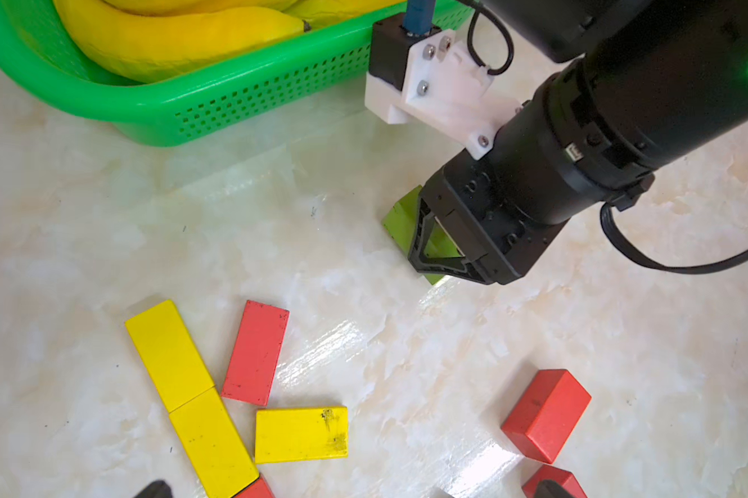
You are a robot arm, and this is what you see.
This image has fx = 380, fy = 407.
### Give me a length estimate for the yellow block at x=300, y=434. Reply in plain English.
Best guess, 5.9 cm.

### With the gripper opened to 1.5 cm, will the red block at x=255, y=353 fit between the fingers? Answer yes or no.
No.

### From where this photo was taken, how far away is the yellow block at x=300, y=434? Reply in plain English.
About 24.4 cm.

